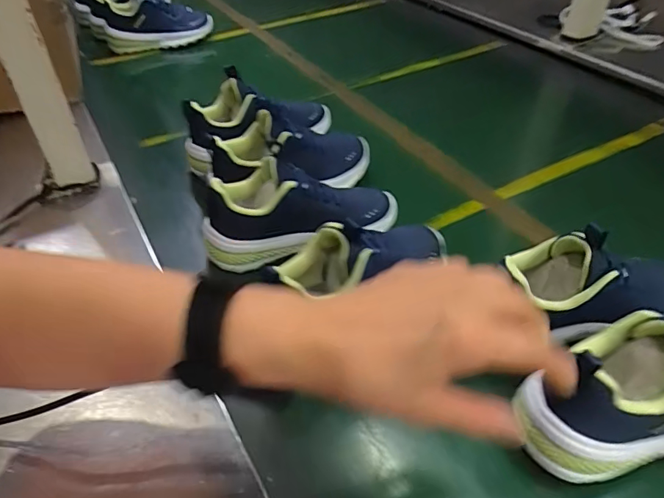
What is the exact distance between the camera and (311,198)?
18.43 inches

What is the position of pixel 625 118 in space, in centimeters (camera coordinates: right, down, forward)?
(50.5, -22.4, 86.4)

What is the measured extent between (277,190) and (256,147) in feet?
0.36

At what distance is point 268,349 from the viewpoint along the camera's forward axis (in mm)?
218

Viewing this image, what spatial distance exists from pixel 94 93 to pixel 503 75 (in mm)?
807

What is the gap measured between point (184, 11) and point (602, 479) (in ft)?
3.30

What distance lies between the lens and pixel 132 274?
241 mm

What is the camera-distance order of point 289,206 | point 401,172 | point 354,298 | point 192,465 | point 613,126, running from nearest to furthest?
point 354,298 → point 192,465 → point 289,206 → point 401,172 → point 613,126

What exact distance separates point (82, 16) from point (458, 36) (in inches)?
34.29

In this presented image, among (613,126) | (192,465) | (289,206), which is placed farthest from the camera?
(613,126)

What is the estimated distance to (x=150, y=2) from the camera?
2.888 feet

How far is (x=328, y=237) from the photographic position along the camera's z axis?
0.38 meters

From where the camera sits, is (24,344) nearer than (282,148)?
Yes

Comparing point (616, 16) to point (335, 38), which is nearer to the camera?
point (616, 16)

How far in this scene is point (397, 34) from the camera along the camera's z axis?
3.967 feet

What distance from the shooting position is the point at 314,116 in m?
0.65

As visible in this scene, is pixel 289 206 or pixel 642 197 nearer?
pixel 289 206

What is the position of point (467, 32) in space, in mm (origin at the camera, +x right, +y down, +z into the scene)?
(331, -536, 1216)

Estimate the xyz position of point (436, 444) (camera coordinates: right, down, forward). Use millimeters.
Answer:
(79, 151, 364)

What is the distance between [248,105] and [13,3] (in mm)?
248

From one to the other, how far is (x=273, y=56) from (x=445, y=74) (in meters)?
0.31

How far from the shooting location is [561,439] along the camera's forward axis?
12.40 inches

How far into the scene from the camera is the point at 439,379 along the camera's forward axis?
22.5 centimetres
